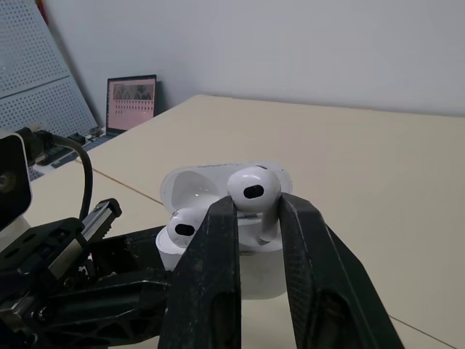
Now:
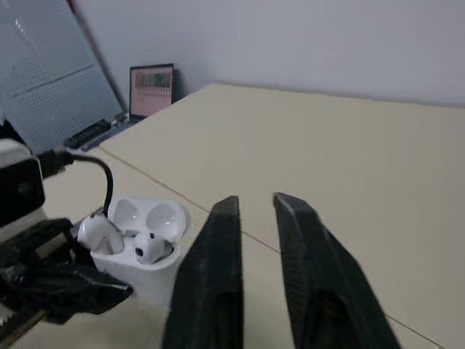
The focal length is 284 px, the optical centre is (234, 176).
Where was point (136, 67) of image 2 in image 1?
[114, 79]
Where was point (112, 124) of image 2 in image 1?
[87, 139]
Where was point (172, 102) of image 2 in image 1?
[154, 114]
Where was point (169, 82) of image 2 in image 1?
[152, 94]
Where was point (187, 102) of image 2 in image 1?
[173, 113]
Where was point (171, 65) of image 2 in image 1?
[154, 77]
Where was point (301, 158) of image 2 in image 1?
[308, 169]
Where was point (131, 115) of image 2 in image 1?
[108, 128]
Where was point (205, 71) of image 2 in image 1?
[190, 83]
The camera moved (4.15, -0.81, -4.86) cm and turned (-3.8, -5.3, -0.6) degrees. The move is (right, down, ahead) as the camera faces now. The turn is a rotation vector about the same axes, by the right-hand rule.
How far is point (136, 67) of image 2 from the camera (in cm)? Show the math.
Match in image 1: (114, 79)
Lens distortion: small
With the camera's turn undone = (114, 79) rotated by (3.8, 5.3, 0.6) degrees = (142, 60)
Parallax in y = 60 - 67 = -7 px, too small to triangulate
Depth by eye: about 109.3 cm
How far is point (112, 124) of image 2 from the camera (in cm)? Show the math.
Match in image 1: (87, 139)
Lens distortion: small
With the camera's turn undone = (87, 139) rotated by (3.8, 5.3, 0.6) degrees = (118, 120)
Parallax in x = 118 - 112 = 6 px, too small to triangulate
Depth by eye: about 119.7 cm
